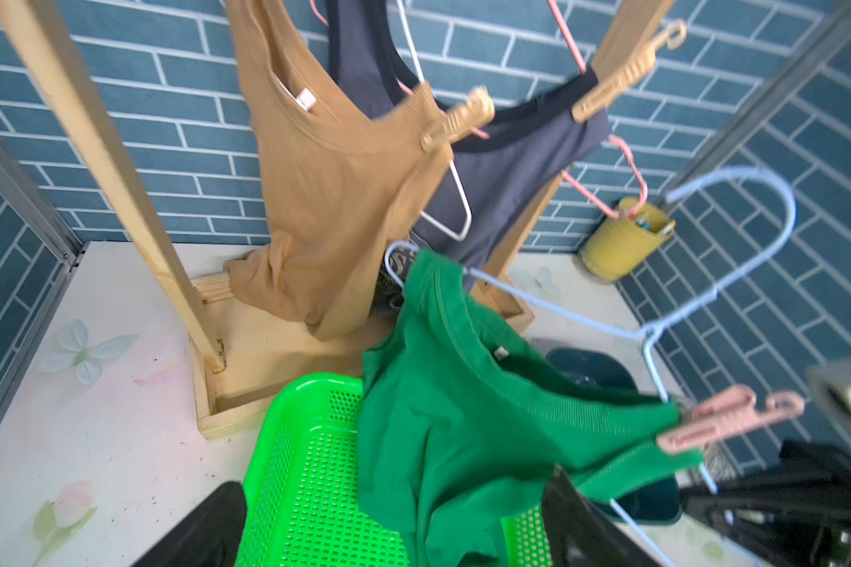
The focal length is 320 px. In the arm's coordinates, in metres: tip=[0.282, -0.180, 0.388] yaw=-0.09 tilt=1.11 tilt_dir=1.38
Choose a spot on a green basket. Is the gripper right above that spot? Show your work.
Green basket: at (308, 526)
Where the gripper would land: (327, 536)
Offset right in the picture: about -0.025 m
Offset up in the picture: about 0.009 m
Picture right, in the arm's axes = (cos(yaw), sin(yaw)) = (cos(-0.09), sin(-0.09)) = (0.996, -0.090)
Picture up, in the arm's axes = (-sin(yaw), cos(yaw)) = (0.090, 0.996)
Move = offset right * picture right + offset up * picture up = -0.025 * (0.996, -0.090) + 0.009 * (0.090, 0.996) = (-0.024, 0.011) m
Target = tip + move = (0.282, -0.180) + (-0.024, 0.011) = (0.258, -0.169) m
Length of the move = sqrt((-0.024)^2 + 0.011^2) = 0.026 m
Lined up (within 0.02 m)? 0.026 >= 0.02, so no
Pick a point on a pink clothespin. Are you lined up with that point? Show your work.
Pink clothespin: at (727, 416)
Where the gripper would land: (327, 536)
Offset right in the picture: about 0.222 m
Offset up in the picture: about 0.048 m
Picture right, in the arm's axes = (cos(yaw), sin(yaw)) = (cos(-0.09), sin(-0.09)) = (0.996, -0.090)
Picture up, in the arm's axes = (-sin(yaw), cos(yaw)) = (0.090, 0.996)
Move = offset right * picture right + offset up * picture up = 0.222 * (0.996, -0.090) + 0.048 * (0.090, 0.996) = (0.225, 0.028) m
Target = tip + move = (0.282, -0.180) + (0.225, 0.028) = (0.507, -0.152) m
Length of the move = sqrt(0.225^2 + 0.028^2) = 0.227 m
Lined up (within 0.02 m)? 0.227 >= 0.02, so no
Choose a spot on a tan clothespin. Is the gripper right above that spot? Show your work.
Tan clothespin: at (469, 115)
Where the gripper would land: (327, 536)
Offset right in the picture: about 0.055 m
Offset up in the picture: about 0.219 m
Picture right, in the arm's axes = (cos(yaw), sin(yaw)) = (cos(-0.09), sin(-0.09)) = (0.996, -0.090)
Picture up, in the arm's axes = (-sin(yaw), cos(yaw)) = (0.090, 0.996)
Move = offset right * picture right + offset up * picture up = 0.055 * (0.996, -0.090) + 0.219 * (0.090, 0.996) = (0.074, 0.213) m
Target = tip + move = (0.282, -0.180) + (0.074, 0.213) = (0.356, 0.033) m
Length of the move = sqrt(0.074^2 + 0.213^2) = 0.225 m
Lined up (within 0.02 m)? 0.225 >= 0.02, so no
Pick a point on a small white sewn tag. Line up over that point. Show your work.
Small white sewn tag: at (305, 99)
Where the gripper would land: (327, 536)
Offset right in the picture: about -0.071 m
Offset up in the picture: about 0.284 m
Picture right, in the arm's axes = (cos(yaw), sin(yaw)) = (cos(-0.09), sin(-0.09)) = (0.996, -0.090)
Picture up, in the arm's axes = (-sin(yaw), cos(yaw)) = (0.090, 0.996)
Move = offset right * picture right + offset up * picture up = -0.071 * (0.996, -0.090) + 0.284 * (0.090, 0.996) = (-0.045, 0.289) m
Target = tip + move = (0.282, -0.180) + (-0.045, 0.289) = (0.237, 0.109) m
Length of the move = sqrt((-0.045)^2 + 0.289^2) = 0.292 m
Already lined up (within 0.02 m)? 0.292 >= 0.02, so no
